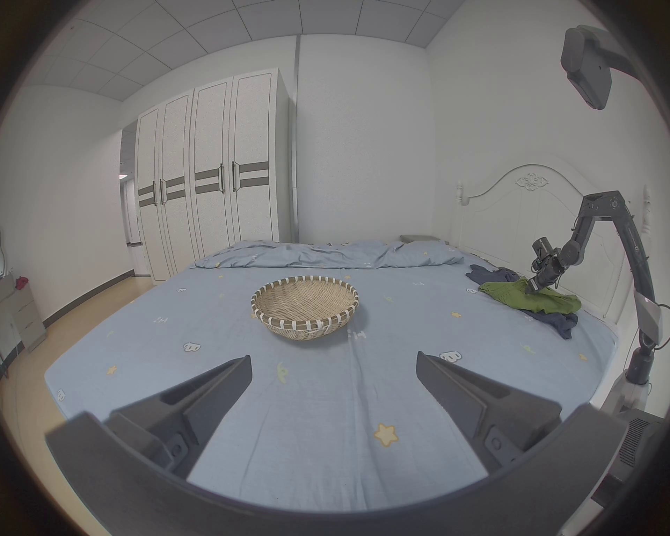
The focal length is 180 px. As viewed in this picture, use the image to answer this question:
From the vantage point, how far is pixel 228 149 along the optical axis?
1.148 meters

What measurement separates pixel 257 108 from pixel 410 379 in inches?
70.77

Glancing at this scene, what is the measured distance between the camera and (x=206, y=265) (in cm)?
92.2

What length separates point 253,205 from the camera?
1.310m

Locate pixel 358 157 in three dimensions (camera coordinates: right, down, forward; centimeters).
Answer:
(24.8, -115.2, 169.8)

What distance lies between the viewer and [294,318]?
493 mm

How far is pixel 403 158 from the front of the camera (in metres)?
1.711

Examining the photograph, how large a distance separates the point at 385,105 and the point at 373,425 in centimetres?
241.0

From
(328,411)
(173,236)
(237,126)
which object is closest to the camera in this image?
(328,411)

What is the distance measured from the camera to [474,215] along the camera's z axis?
45.92 inches

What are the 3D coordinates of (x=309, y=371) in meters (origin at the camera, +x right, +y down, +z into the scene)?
(-0.049, 0.200, 0.321)

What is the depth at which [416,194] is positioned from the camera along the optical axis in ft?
6.051

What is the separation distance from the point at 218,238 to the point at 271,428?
155.8cm

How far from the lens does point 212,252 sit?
1408mm

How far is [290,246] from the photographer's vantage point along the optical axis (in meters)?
1.063

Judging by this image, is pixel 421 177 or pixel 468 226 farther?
pixel 421 177

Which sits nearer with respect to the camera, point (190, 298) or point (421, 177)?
point (190, 298)

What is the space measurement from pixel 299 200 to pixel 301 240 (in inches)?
16.80

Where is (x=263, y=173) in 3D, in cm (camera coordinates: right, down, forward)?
(-54.2, -72.0, 123.8)

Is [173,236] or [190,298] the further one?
[173,236]

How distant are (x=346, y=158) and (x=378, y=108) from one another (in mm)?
691

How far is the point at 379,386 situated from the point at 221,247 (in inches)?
62.50

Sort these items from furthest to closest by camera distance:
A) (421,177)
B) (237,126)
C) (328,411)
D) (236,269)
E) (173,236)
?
1. (421,177)
2. (173,236)
3. (237,126)
4. (236,269)
5. (328,411)
